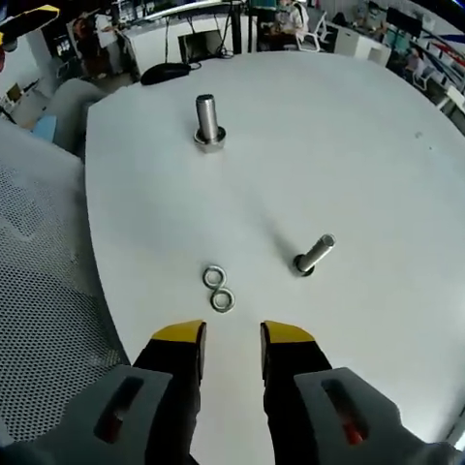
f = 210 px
Give me the width of the small steel washer located at x=222, y=291, please. Answer: 1.9 cm
Can you tell how far the small steel washer located at x=222, y=291 is from the camera? Answer: 15.7 cm
